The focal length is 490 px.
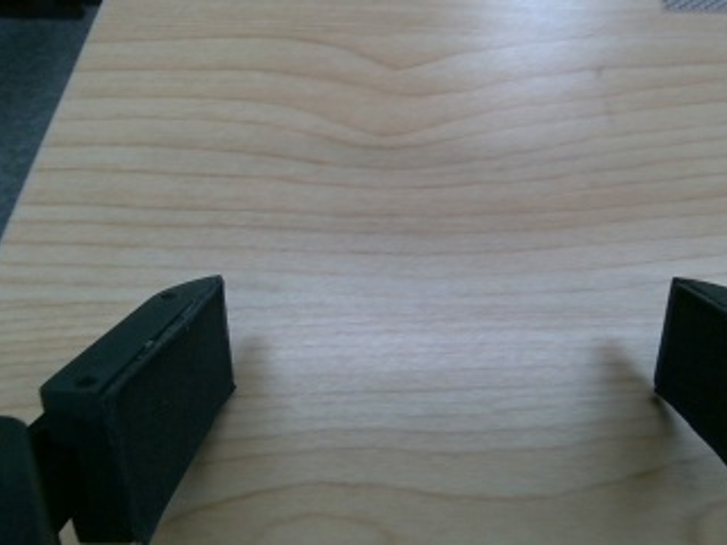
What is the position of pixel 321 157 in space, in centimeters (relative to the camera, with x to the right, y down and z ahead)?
(-1.0, -2.9, 12.7)

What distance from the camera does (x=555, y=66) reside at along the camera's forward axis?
13.6cm

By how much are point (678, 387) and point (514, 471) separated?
3.3cm

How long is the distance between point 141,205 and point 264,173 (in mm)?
30

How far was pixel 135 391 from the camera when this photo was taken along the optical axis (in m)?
0.063

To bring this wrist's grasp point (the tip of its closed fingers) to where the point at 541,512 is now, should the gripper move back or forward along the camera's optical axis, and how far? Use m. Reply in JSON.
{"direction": "back", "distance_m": 0.024}

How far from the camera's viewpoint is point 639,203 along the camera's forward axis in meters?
0.116

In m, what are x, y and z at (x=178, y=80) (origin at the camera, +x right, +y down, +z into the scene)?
(-0.051, -0.054, 0.141)

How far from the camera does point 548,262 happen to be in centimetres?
11.0

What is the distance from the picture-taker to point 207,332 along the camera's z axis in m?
0.081

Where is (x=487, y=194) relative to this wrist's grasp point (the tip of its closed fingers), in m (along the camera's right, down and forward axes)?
(0.012, -0.027, 0.007)

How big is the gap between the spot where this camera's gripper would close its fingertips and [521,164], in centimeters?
4.2

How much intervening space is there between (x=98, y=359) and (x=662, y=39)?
6.47 inches

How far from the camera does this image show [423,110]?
0.132 metres

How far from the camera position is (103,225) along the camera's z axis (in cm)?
12.2

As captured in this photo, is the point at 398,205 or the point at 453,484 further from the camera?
the point at 398,205

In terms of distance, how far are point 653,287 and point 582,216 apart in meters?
0.023

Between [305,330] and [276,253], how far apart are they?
0.020 meters

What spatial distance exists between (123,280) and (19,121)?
1.160 m

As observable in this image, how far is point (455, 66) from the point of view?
0.138 meters

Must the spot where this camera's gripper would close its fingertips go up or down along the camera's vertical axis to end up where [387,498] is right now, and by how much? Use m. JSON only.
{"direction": "down", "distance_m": 0.035}

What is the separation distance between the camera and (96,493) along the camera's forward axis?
62mm

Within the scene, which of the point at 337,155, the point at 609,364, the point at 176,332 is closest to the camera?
the point at 176,332

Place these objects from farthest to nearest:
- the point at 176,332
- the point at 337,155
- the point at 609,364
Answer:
1. the point at 337,155
2. the point at 609,364
3. the point at 176,332

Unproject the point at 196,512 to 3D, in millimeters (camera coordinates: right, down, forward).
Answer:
(-31, 45, 94)

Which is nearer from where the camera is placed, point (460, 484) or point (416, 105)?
point (460, 484)
